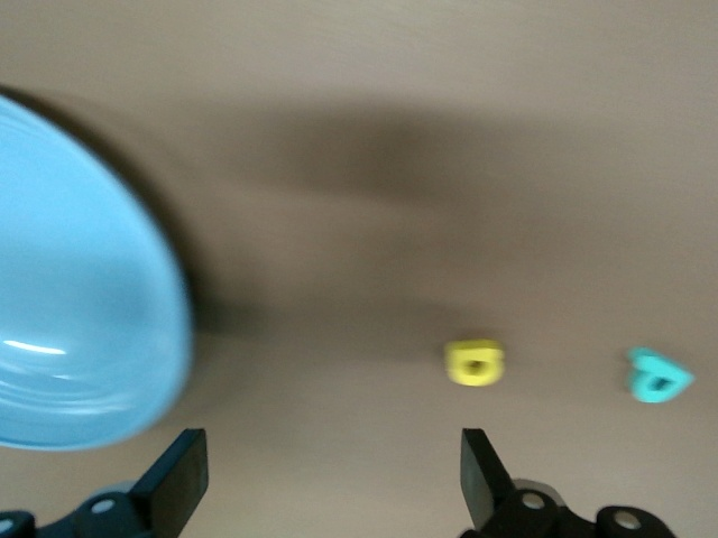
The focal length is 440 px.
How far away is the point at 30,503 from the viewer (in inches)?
12.05

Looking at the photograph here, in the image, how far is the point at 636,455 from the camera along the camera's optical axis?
25.9cm

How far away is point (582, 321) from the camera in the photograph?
0.720ft

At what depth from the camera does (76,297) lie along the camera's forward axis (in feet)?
0.723

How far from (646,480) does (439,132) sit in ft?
0.829

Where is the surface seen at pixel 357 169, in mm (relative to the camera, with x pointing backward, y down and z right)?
(-190, -46, -2)

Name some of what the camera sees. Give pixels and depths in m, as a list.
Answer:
- blue plate (79,326): 0.228 m

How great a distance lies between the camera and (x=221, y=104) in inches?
7.09

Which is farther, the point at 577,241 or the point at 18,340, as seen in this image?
the point at 18,340

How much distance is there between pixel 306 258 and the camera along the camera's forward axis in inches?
8.28

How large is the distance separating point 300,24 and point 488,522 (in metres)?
0.174

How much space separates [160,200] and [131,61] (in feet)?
0.190

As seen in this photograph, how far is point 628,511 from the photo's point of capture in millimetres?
97

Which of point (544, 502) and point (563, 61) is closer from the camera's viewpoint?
point (544, 502)

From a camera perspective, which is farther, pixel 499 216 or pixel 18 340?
pixel 18 340

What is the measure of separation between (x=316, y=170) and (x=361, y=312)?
75 mm

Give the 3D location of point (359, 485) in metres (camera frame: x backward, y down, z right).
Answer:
(-0.282, 0.138, -0.002)

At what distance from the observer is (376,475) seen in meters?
0.277
